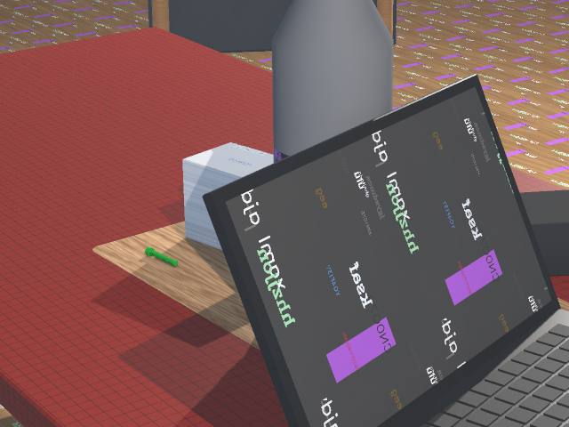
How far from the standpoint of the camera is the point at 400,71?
14.913ft

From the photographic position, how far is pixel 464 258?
3.542 ft

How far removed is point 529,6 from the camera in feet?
17.388

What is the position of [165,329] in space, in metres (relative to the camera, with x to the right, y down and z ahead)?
(-0.093, 0.091, 1.158)

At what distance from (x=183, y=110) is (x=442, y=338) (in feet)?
2.329

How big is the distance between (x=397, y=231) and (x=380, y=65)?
0.390 feet

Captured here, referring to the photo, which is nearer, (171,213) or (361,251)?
(361,251)

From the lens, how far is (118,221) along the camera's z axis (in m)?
1.369

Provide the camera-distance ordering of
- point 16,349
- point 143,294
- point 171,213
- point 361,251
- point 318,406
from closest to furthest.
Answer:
1. point 318,406
2. point 361,251
3. point 16,349
4. point 143,294
5. point 171,213

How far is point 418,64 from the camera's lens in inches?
181.77

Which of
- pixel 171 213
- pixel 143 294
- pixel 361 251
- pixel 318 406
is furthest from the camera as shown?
pixel 171 213

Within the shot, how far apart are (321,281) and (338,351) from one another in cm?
4.7

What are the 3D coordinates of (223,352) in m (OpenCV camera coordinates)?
(-0.046, 0.106, 1.120)

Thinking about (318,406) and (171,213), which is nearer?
(318,406)

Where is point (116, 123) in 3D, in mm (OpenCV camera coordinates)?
(-188, -100, 1642)

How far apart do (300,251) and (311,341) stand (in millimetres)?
58

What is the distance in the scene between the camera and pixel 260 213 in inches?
36.76

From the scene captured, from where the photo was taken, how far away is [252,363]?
110.3 centimetres

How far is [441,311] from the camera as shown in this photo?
1047 millimetres

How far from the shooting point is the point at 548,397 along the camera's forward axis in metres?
1.023

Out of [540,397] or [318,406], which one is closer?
[318,406]

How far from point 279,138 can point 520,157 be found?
279.4 cm
